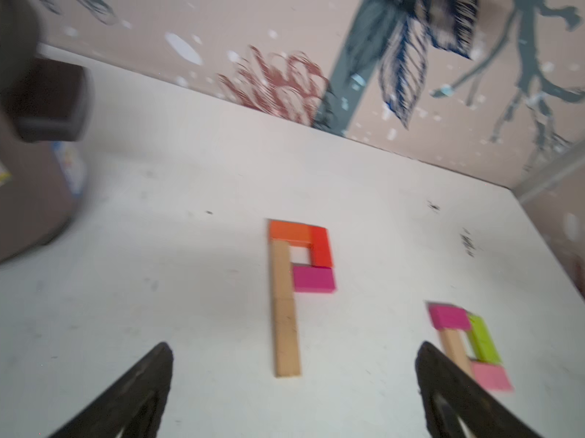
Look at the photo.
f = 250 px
Is the point at (423, 346) less than 3.8 cm from the camera? (yes/no)
no

Distance from camera: which is greater, the point at (470, 152) or the point at (512, 110)?
point at (470, 152)

camera to the point at (533, 337) longer than camera to the point at (575, 273)? (yes/no)
no

distance from camera to the point at (419, 314) in cm? Leave out the unit.
37.1

How far do you reckon the point at (533, 337) is from the point at (470, 152) in cm? Leave out the unit.
42.2

